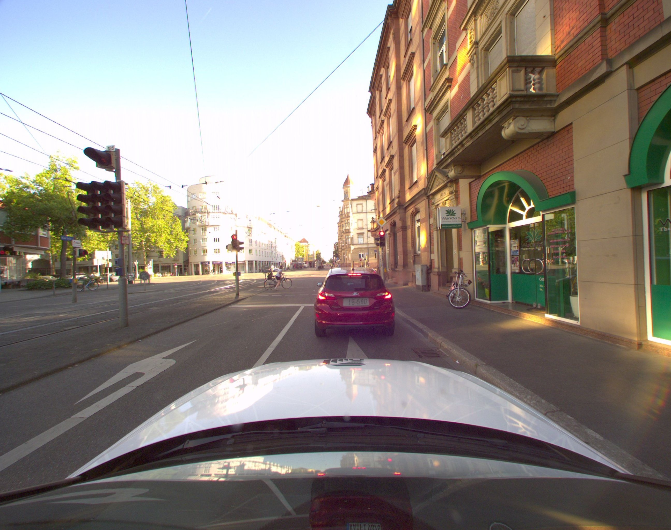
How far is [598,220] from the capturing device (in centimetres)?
424

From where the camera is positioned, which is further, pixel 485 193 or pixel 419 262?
pixel 419 262

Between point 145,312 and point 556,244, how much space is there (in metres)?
11.6

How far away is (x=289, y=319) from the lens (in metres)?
7.03

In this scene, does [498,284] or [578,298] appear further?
[498,284]

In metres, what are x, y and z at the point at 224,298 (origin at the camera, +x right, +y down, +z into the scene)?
(-5.29, 1.56, 11.49)

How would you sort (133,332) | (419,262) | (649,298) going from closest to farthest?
(649,298)
(133,332)
(419,262)

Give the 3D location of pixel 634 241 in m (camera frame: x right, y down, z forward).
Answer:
(4.50, -0.33, 3.83)

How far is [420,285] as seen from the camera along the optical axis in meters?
12.2

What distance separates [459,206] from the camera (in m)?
8.72

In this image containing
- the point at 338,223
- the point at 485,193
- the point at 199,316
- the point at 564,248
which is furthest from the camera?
the point at 338,223

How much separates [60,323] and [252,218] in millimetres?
66321

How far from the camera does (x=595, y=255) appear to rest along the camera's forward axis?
4.32m

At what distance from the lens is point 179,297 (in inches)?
503

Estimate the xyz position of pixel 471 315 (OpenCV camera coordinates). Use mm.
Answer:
(3401, 1329, 6497)

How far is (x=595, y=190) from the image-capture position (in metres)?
4.26

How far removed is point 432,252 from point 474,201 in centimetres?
410

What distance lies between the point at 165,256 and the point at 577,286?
69.4 m

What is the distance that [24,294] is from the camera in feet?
61.0

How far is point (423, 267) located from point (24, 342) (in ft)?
41.0

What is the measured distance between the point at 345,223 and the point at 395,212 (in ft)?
160

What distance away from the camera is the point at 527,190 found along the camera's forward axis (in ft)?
18.0

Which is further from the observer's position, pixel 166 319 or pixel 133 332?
pixel 166 319
